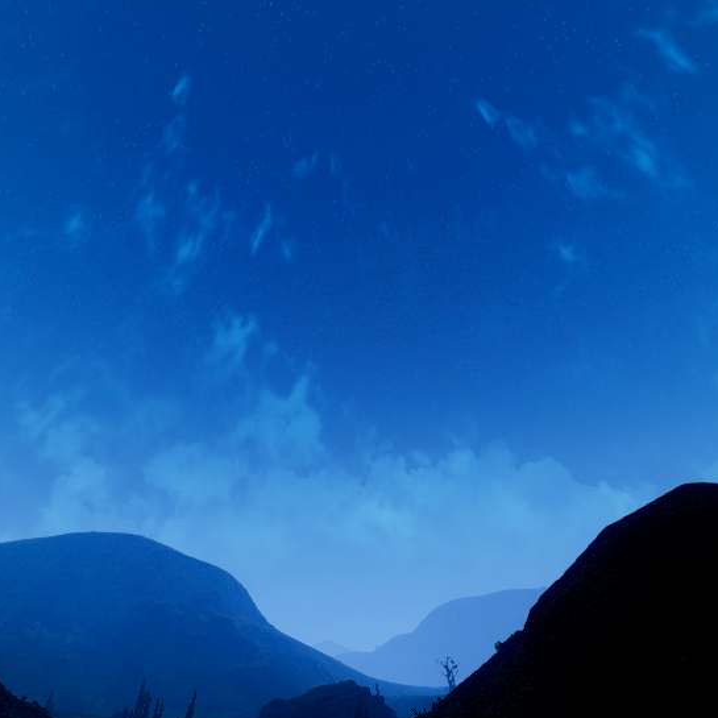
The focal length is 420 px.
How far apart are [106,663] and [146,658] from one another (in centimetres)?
661

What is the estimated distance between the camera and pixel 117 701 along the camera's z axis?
216 feet

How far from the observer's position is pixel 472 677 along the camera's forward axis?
11.0 metres

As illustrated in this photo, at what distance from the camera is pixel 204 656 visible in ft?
259

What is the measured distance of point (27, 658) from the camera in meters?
70.9

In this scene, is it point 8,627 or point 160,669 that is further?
point 8,627

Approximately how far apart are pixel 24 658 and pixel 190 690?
28.3m

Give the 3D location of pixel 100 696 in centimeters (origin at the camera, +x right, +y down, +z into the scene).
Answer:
(-4031, 5284, 6664)

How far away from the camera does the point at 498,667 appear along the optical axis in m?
9.97

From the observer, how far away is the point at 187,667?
247ft

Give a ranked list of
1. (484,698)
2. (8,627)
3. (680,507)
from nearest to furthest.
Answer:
(680,507), (484,698), (8,627)

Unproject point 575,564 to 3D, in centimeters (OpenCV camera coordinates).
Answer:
(246, 235, 488)

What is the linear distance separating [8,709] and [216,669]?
7054cm

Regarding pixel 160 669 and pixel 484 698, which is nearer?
pixel 484 698

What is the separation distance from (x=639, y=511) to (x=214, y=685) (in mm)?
89675

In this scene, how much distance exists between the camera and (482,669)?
10.9m

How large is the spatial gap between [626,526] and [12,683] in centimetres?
9443

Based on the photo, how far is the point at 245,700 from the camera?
69569 mm

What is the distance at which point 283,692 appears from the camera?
74.5 m

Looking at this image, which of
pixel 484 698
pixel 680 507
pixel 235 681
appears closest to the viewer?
pixel 680 507

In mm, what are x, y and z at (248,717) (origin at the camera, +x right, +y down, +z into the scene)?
(-17115, 55593, 66332)

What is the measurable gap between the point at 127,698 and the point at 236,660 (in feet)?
64.1
